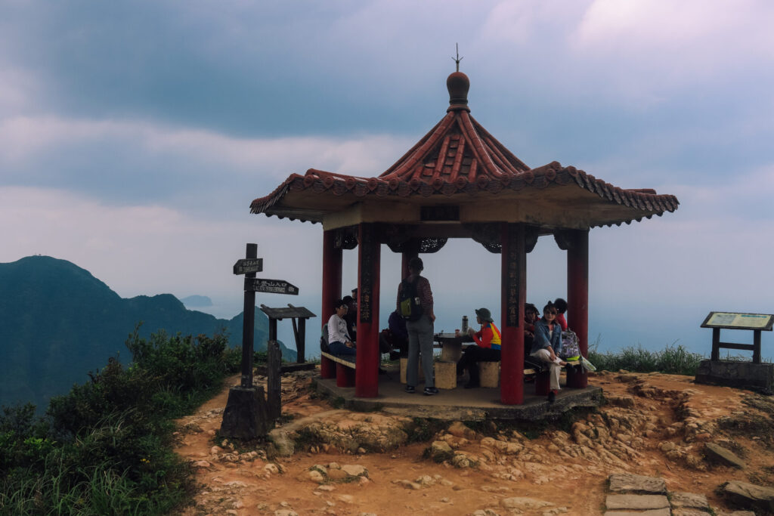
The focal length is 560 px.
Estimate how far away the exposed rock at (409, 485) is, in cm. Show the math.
Endpoints: (394, 482), (421, 487)
True size ≈ 30.8 cm
Apparent size = sqrt((421 - 394)^2 + (487 - 482)^2) = 27 px
Distance from the camera = focal length * true size / apparent size = 560 * 30.8 / 27 = 638.8 cm
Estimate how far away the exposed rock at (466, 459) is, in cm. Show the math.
Endpoints: (451, 459), (479, 463)
True size ≈ 34.7 cm
Apparent size = sqrt((479 - 451)^2 + (463 - 459)^2) = 28 px
Distance from the camera = focal length * true size / apparent size = 560 * 34.7 / 28 = 694.0 cm
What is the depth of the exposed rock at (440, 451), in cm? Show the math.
Endpoints: (427, 450), (454, 450)
True size ≈ 33.2 cm
Apparent size = 454 - 427 = 27 px
Distance from the camera = focal length * true size / apparent size = 560 * 33.2 / 27 = 688.6 cm
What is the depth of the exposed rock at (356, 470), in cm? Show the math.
Endpoints: (341, 470), (367, 470)
True size ≈ 29.8 cm
Apparent size = 367 - 341 = 26 px
Distance from the camera = focal length * true size / apparent size = 560 * 29.8 / 26 = 641.8 cm
